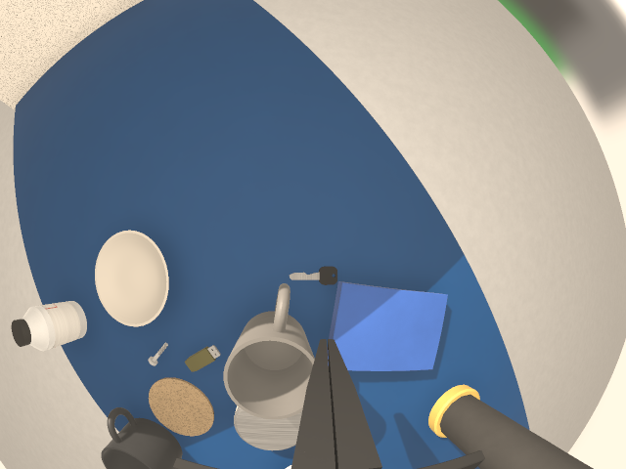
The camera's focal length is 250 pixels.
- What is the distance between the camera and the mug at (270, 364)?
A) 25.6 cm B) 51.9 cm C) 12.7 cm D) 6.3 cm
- A) 25.6 cm
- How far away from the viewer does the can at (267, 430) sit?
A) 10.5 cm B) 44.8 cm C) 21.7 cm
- C) 21.7 cm
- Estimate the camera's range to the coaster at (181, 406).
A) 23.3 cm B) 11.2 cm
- A) 23.3 cm
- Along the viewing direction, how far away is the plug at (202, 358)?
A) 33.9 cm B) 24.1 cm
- B) 24.1 cm
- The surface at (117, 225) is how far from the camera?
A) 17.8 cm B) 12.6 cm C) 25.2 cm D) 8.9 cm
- C) 25.2 cm
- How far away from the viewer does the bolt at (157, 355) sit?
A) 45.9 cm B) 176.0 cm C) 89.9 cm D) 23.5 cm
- D) 23.5 cm
